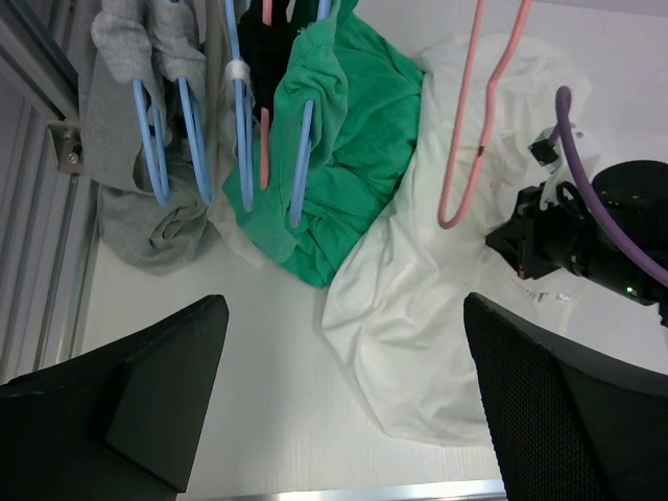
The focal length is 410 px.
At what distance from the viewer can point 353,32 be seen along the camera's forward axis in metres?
0.531

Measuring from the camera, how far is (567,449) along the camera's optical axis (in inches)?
3.13

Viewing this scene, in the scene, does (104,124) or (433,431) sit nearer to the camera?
(104,124)

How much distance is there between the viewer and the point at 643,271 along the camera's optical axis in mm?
324

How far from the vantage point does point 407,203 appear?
47.1 cm

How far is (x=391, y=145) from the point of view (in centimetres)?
46.8

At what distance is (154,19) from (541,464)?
0.215 meters

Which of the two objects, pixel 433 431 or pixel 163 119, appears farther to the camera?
pixel 433 431

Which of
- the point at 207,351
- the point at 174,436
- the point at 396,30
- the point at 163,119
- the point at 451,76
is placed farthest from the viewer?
the point at 396,30

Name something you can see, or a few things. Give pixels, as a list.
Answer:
- hanger [449,219]

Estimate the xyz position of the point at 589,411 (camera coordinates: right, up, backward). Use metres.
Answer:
(0.045, -0.029, -0.072)

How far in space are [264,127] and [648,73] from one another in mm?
744

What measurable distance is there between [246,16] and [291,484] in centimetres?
42.6

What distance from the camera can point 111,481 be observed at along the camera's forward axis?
7.9 cm

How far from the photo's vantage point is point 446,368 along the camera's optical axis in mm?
480

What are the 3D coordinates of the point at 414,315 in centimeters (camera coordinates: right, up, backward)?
(9.0, -7.7, -48.6)

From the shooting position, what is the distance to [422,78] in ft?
1.684

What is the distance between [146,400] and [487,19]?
73.7cm
